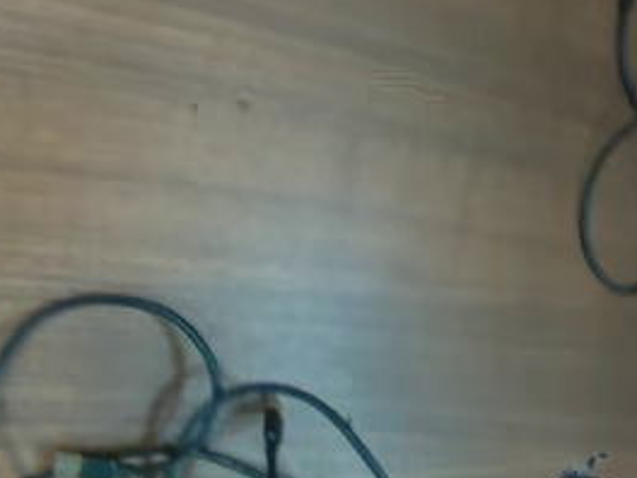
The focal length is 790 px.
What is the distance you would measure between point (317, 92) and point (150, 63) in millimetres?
112

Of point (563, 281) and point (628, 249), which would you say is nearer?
point (563, 281)

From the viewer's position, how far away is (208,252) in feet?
1.46

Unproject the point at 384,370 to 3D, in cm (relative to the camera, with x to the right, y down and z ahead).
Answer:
(4.1, 8.6, 52.5)

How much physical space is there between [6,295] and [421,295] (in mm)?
277

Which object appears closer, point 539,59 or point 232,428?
point 232,428

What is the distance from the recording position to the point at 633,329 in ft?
2.20

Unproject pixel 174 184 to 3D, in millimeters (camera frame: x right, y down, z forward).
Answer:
(-81, -30, 433)

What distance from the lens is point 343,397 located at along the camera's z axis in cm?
50.6

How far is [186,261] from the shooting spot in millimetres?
438

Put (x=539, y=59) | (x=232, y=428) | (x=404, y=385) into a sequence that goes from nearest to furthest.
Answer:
(x=232, y=428)
(x=404, y=385)
(x=539, y=59)

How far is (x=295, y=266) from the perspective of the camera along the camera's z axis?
0.48 meters

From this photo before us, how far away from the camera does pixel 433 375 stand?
549 mm

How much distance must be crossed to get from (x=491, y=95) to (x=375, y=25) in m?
0.11

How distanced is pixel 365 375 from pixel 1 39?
0.988ft

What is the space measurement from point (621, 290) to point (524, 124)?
168 millimetres

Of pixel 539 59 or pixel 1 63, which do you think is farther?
pixel 539 59

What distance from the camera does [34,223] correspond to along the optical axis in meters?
0.39

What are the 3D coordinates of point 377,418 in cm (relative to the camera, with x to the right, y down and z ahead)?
(3.6, 11.7, 52.2)

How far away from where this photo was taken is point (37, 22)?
38.3cm

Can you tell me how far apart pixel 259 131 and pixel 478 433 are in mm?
273

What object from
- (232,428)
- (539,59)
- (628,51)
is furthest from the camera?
(628,51)

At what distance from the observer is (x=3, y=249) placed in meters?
0.38
